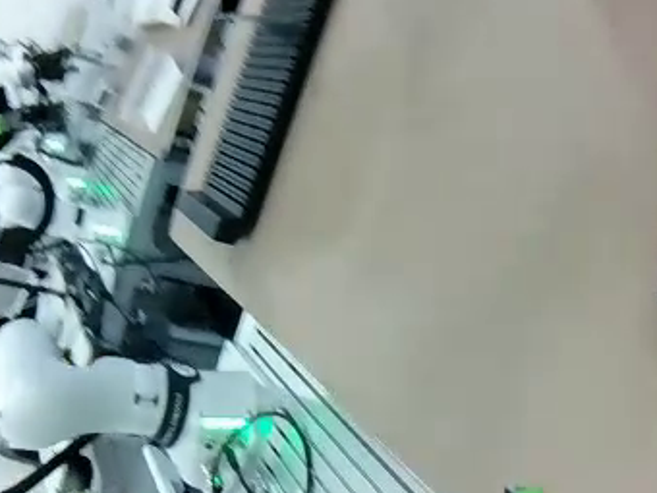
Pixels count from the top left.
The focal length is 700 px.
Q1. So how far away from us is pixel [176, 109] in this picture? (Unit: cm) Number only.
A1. 189.6

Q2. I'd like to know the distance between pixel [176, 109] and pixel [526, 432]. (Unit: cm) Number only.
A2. 165.0

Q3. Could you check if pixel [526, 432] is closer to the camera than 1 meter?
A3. yep

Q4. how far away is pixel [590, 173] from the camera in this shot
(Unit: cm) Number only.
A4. 43.3

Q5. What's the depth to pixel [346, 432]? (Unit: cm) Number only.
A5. 85.4

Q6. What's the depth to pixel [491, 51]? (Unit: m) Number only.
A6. 0.546

